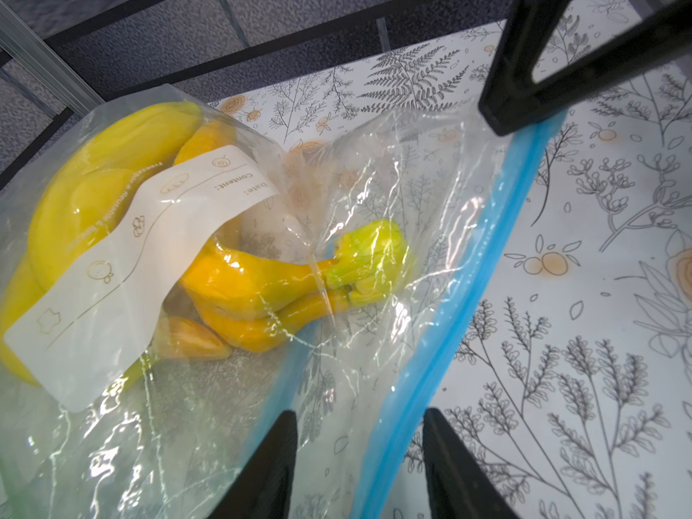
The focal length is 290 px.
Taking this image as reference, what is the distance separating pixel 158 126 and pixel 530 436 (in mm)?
253

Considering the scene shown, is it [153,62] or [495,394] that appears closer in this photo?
[495,394]

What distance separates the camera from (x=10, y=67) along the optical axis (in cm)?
43.8

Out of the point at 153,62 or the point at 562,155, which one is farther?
the point at 153,62

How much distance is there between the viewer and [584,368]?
122mm

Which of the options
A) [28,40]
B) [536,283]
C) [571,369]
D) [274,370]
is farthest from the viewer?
[28,40]

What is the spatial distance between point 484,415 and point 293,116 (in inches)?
11.42

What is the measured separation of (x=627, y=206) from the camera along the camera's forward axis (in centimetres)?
14.9

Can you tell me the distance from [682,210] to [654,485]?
0.397 feet

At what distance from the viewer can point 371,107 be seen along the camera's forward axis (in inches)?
10.49

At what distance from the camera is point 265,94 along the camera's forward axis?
34.7 cm

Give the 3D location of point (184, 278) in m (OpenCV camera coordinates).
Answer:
(-0.074, 0.008, 0.138)

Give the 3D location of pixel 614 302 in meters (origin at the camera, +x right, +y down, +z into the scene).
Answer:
(0.124, 0.019, 0.130)

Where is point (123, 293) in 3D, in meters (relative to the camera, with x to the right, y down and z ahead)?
(-0.103, 0.015, 0.139)

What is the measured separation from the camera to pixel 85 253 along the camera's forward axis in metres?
0.145

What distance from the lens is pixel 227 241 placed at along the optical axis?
0.483ft

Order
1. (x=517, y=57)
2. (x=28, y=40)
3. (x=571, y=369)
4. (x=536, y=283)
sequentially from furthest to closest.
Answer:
1. (x=28, y=40)
2. (x=536, y=283)
3. (x=571, y=369)
4. (x=517, y=57)

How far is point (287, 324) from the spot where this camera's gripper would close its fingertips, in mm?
62

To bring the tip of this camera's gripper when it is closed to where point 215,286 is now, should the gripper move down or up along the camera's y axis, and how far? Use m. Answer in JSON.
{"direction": "up", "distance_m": 0.038}

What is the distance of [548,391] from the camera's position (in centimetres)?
12.3

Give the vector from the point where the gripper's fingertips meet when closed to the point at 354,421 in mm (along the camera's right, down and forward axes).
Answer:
(1, 24, 46)

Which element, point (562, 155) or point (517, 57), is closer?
point (517, 57)

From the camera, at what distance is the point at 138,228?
5.69 inches

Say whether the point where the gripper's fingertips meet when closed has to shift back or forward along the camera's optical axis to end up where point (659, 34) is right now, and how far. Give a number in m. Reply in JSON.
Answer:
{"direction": "back", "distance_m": 0.032}

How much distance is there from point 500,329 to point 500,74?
0.340ft

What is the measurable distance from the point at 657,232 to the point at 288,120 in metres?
0.294

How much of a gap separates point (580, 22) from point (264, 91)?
0.313 m
